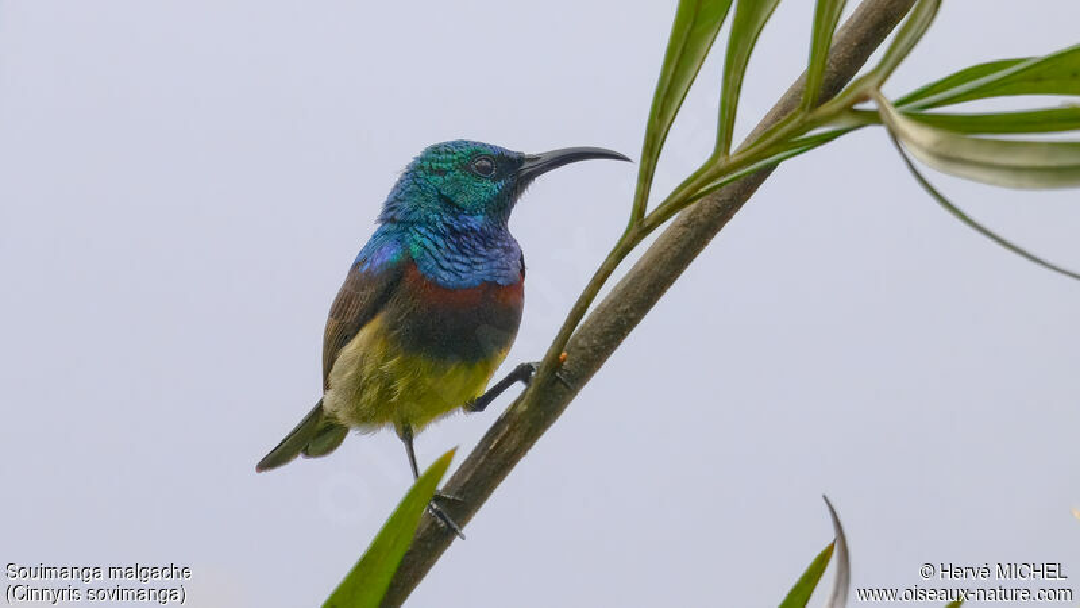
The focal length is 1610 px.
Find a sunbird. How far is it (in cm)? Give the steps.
Location: (428, 301)
Edge pixels: (320, 456), (509, 150)
Apparent size = sqrt((509 - 320)^2 + (456 - 150)^2) = 360 px
Real size: about 6.7 cm
Depth = focal length * real size / apparent size = 1610 * 6.7 / 360 = 30.0 cm
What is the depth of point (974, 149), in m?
0.19
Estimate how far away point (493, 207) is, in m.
0.30
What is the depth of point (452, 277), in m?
0.29
